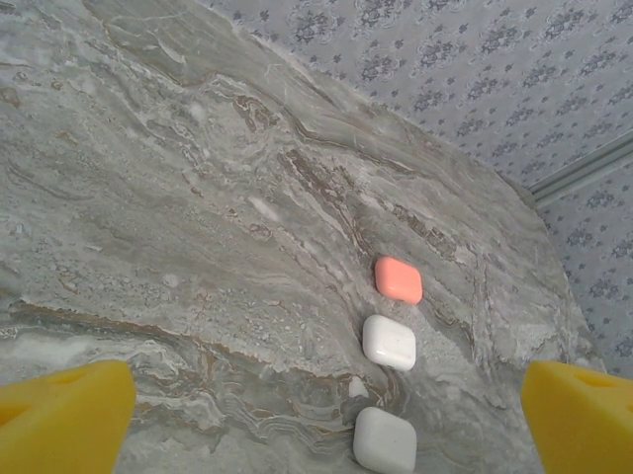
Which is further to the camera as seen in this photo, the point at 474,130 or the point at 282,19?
the point at 474,130

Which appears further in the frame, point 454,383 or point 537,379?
point 454,383

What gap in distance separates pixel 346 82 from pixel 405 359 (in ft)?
1.304

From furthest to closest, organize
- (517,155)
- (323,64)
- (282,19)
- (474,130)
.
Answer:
(517,155), (474,130), (323,64), (282,19)

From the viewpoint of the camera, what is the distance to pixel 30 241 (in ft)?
0.764

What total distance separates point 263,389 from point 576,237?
81.9 cm

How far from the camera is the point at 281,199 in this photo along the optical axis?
1.238 feet

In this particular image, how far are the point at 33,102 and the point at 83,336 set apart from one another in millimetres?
172

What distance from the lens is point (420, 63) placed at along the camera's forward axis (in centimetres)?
55.8

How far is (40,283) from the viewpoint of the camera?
0.744 feet

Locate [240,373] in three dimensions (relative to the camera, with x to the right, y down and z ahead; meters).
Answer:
(-0.053, 0.098, 0.277)

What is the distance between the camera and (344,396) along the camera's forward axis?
32.2 cm

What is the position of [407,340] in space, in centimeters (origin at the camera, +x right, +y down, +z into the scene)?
(8.9, 9.8, 36.7)

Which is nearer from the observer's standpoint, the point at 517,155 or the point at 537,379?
the point at 537,379

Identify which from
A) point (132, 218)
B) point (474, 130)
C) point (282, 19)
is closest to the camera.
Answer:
point (132, 218)

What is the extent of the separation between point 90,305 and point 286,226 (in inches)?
7.00

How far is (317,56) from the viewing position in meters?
0.532

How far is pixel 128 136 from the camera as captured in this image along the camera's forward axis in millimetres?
305

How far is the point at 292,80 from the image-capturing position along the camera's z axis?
1.572 feet

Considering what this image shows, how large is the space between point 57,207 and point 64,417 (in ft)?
0.740

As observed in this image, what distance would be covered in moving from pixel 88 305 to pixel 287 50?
1.327ft

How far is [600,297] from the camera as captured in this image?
76.9 cm

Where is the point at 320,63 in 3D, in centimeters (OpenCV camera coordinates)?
(0.9, -24.2, 53.9)
